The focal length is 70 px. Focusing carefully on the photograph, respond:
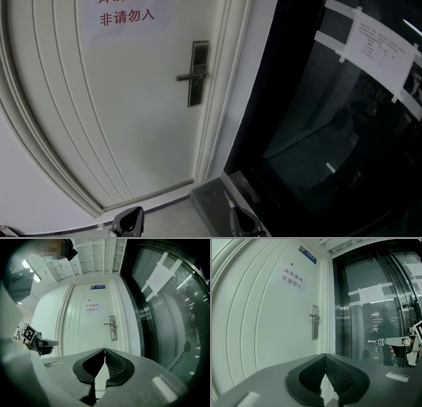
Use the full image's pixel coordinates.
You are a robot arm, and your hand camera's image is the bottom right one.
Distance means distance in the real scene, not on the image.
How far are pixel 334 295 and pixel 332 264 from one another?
0.74m

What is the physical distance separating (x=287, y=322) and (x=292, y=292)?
0.757ft

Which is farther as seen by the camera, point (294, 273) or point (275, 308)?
point (294, 273)

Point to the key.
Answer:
[376,341]

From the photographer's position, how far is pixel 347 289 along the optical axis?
961 millimetres

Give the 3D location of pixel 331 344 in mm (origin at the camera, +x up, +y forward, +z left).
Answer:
(-257, 777, -160)

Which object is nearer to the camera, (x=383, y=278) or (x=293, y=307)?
(x=293, y=307)

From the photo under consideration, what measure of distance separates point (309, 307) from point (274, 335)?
376 mm

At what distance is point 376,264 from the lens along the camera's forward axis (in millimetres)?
636

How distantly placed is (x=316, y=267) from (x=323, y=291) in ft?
1.21

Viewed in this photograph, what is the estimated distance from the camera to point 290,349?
1.545ft

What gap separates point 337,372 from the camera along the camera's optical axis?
7.4 cm

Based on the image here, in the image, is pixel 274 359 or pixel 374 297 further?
pixel 374 297

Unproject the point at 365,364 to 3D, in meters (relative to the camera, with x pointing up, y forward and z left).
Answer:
(-0.051, 0.065, -0.057)

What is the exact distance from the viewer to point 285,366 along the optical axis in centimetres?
7.1

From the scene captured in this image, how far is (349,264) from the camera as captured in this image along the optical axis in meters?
0.98

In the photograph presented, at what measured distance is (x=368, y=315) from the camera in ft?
2.41

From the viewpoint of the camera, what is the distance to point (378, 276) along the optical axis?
632 millimetres
